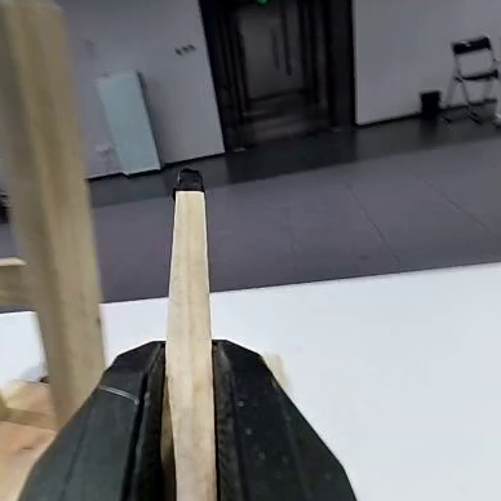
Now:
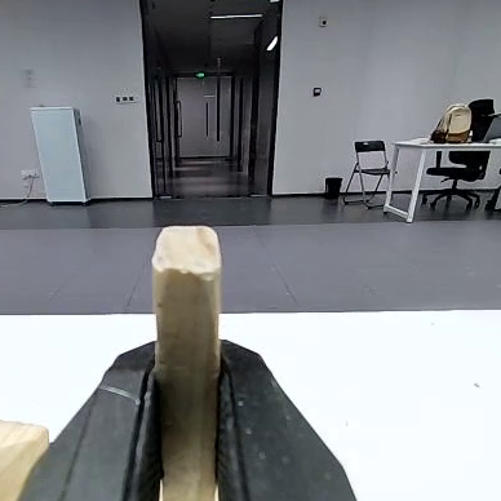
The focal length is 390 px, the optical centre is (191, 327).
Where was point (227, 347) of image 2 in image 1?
on the gripper
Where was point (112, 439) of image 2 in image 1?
on the gripper
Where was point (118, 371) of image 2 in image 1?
on the gripper
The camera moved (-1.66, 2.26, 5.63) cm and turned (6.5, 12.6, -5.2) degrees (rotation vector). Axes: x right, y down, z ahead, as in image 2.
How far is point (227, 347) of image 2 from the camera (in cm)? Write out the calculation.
Match in image 1: it moves with the camera, so can't triangulate
Depth by eye ≈ 8.0 cm
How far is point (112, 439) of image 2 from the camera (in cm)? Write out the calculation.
Match in image 1: it moves with the camera, so can't triangulate
Depth by eye ≈ 6.0 cm
